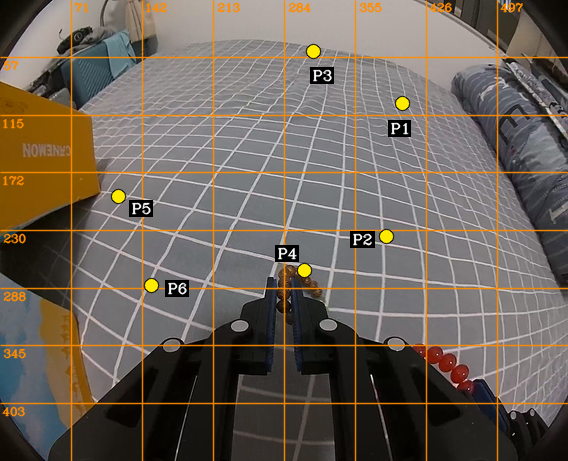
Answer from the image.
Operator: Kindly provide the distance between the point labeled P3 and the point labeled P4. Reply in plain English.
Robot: Taking depth into account, the point labeled P3 and the point labeled P4 are 829 millimetres apart.
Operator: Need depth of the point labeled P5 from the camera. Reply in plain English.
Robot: The distance from the camera to the point labeled P5 comes out to 216 millimetres.
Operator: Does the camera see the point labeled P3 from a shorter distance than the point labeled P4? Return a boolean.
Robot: False
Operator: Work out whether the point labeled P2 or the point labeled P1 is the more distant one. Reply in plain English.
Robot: Of the pair the point labeled P2 and the point labeled P1, the one farther out is the point labeled P1.
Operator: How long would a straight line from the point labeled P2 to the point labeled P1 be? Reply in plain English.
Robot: The distance separating the point labeled P2 and the point labeled P1 is roughly 513 millimetres.
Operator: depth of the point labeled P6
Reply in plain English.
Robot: The z-distance from the camera to the point labeled P6 is 160 millimetres.
